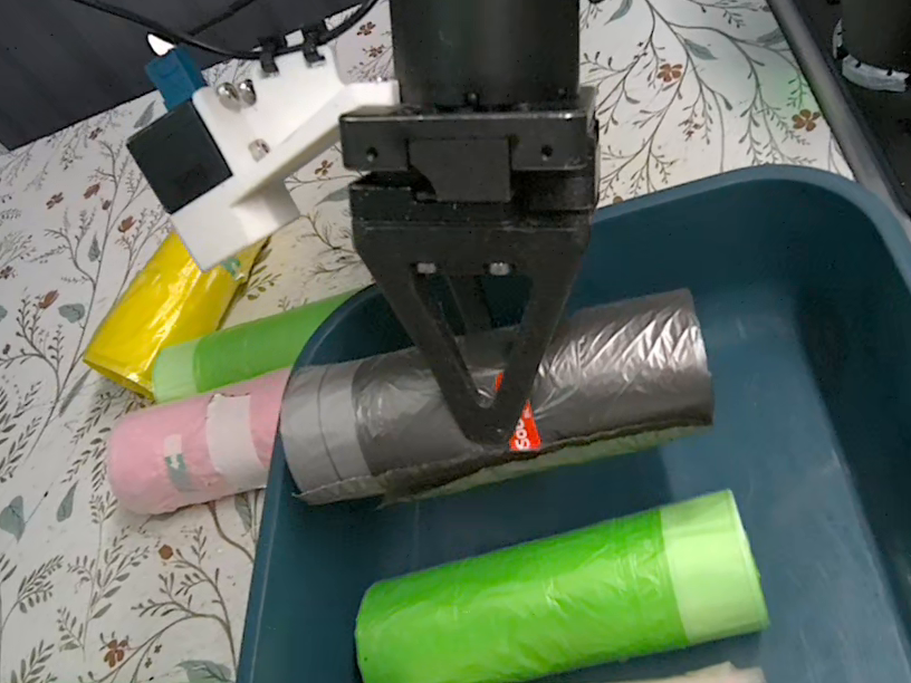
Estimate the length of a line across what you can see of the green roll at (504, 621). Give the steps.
Real size ≈ 14.3 cm
Opposite edges: (357, 660), (751, 557)
Size in pixels = √((751 - 357)² + (660 - 557)²) = 407 px
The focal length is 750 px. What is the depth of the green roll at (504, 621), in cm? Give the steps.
Depth = focal length × real size / size in pixels = 750 × 14.3 / 407 = 26.4 cm
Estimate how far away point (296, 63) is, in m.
0.235
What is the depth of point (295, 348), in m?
0.378
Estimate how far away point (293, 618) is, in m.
0.275
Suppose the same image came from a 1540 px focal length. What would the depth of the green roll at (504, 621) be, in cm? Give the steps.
Depth = focal length × real size / size in pixels = 1540 × 14.3 / 407 = 54.1 cm
